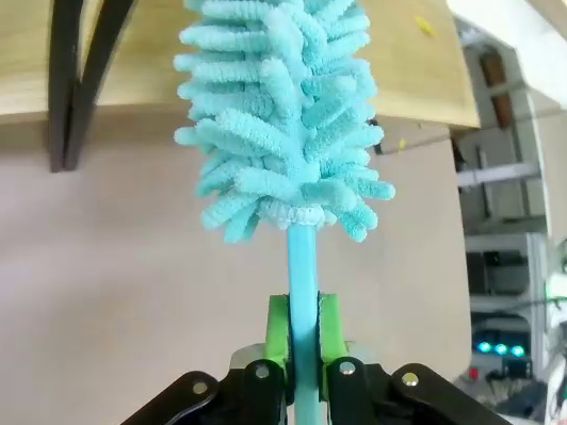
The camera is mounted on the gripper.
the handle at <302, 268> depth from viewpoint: 13.0cm
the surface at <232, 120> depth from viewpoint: 10.7cm
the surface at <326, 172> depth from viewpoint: 13.1cm
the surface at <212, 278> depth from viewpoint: 38.2cm
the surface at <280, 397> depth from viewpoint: 9.8cm
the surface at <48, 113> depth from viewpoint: 17.0cm
